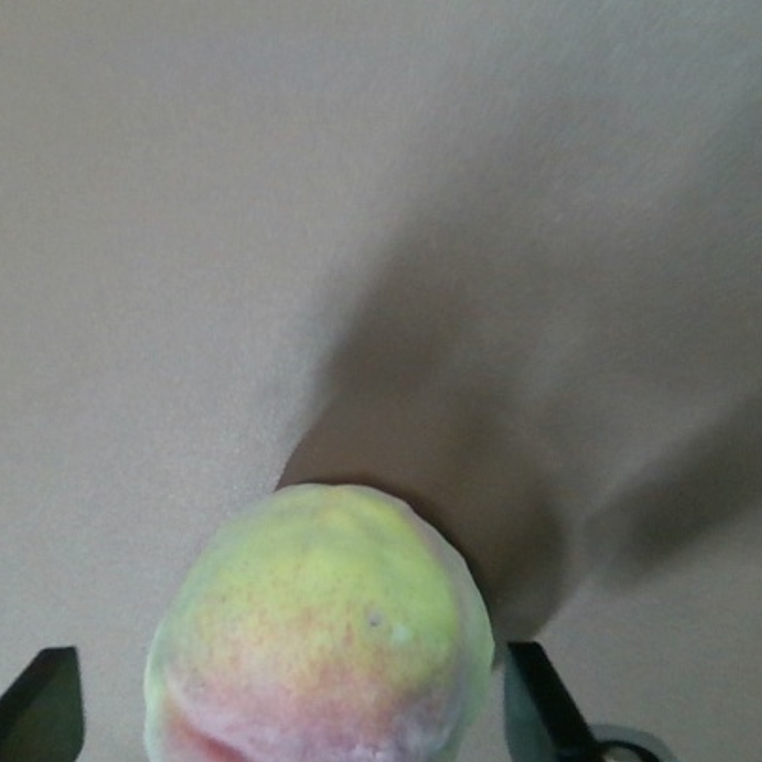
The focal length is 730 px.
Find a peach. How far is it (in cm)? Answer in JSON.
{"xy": [320, 661], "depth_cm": 12.9}
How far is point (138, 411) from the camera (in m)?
0.20
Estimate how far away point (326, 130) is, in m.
0.15
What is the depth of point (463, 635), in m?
0.14
